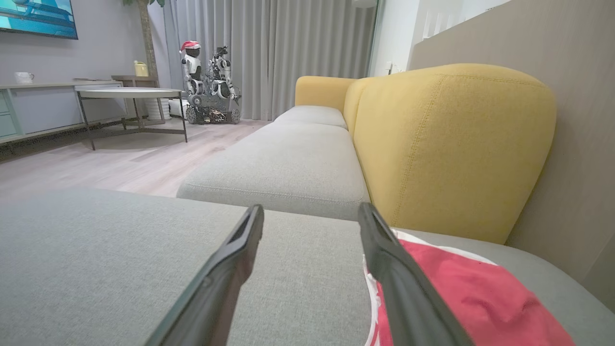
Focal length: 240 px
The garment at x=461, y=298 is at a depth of 8.4 in.
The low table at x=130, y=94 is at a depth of 70.1 in.
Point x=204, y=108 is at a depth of 122.1 in.
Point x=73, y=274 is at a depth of 10.9 in.
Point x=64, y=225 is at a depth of 14.5 in.
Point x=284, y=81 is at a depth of 137.8 in.
